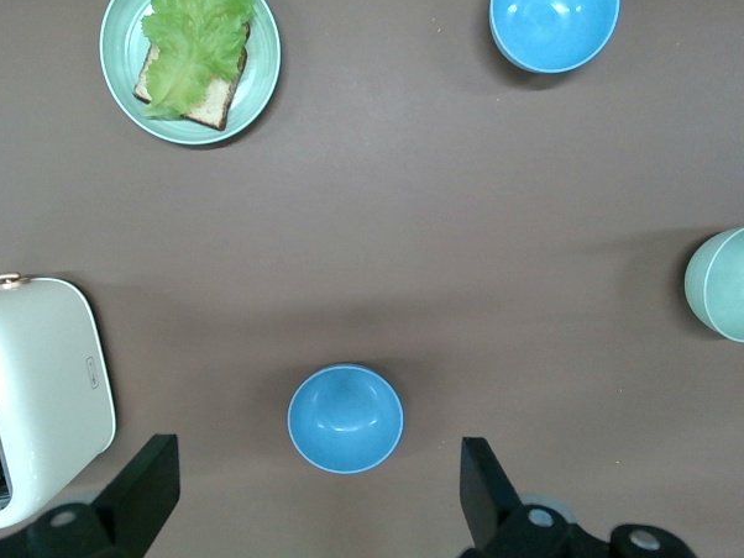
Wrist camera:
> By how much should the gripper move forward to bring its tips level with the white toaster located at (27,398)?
0.276 meters.
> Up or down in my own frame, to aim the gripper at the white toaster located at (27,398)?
Down.
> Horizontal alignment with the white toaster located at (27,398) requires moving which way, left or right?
Left.
